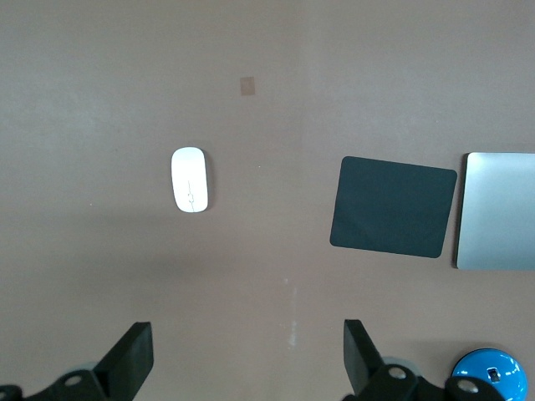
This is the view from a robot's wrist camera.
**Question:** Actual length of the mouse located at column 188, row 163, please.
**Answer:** about 11.1 centimetres

